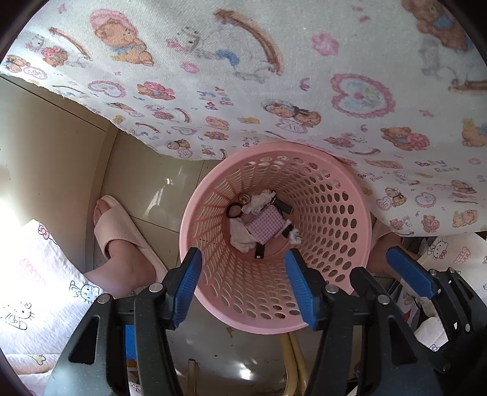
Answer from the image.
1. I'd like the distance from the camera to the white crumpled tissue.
~40.5 cm
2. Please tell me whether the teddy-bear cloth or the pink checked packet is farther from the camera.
the pink checked packet
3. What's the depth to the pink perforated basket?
~26.0 cm
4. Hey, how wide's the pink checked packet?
~7.2 cm
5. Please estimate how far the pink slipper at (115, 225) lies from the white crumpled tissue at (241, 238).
~28.3 cm
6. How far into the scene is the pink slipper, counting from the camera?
~33.9 cm
